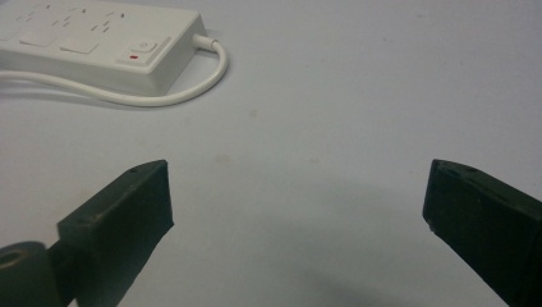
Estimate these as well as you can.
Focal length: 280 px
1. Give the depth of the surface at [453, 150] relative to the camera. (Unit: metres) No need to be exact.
0.17 meters
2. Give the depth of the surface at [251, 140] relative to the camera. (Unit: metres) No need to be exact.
0.19 meters
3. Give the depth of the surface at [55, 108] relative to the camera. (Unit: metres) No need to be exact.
0.22 meters
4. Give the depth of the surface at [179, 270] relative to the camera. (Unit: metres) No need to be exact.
0.14 meters
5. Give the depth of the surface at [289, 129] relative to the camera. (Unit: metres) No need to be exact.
0.19 meters
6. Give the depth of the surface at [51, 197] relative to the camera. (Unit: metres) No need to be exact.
0.17 meters
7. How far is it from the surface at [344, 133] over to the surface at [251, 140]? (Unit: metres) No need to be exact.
0.06 meters
